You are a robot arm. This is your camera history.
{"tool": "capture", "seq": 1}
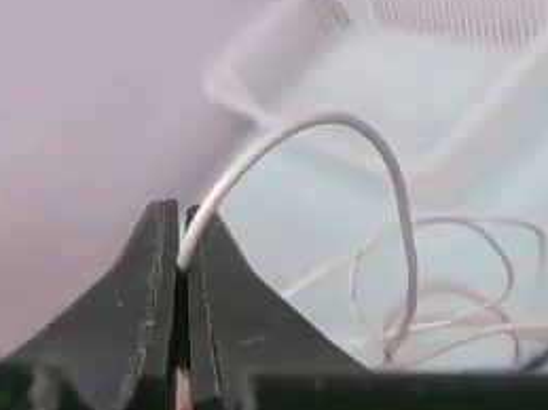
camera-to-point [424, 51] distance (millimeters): 965
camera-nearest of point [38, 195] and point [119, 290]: point [119, 290]
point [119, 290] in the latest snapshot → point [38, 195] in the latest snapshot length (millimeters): 819
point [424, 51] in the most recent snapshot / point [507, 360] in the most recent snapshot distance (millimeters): 412
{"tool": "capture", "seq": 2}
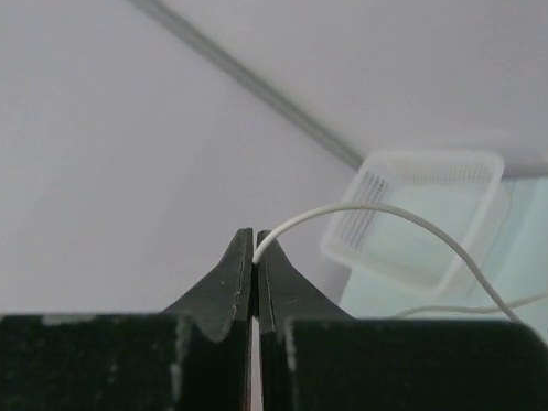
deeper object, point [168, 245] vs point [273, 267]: point [168, 245]
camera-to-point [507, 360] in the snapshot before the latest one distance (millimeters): 681
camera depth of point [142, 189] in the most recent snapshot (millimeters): 803
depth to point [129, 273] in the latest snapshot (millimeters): 796
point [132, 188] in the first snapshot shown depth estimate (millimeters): 971
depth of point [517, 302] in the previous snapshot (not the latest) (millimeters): 716
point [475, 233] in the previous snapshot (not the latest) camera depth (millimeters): 778
